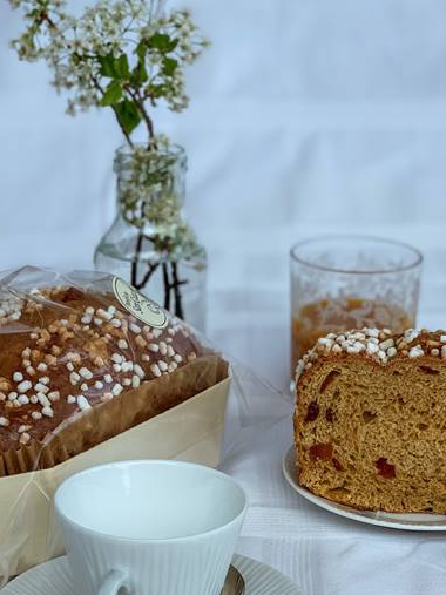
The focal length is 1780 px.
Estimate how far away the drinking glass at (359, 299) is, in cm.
121.9
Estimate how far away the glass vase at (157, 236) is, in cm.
118.5
